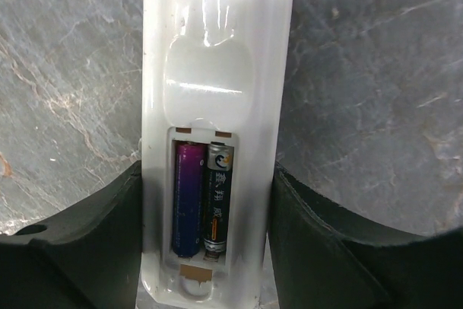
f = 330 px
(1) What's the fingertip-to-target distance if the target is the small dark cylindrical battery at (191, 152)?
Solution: Something like 3.6 centimetres.
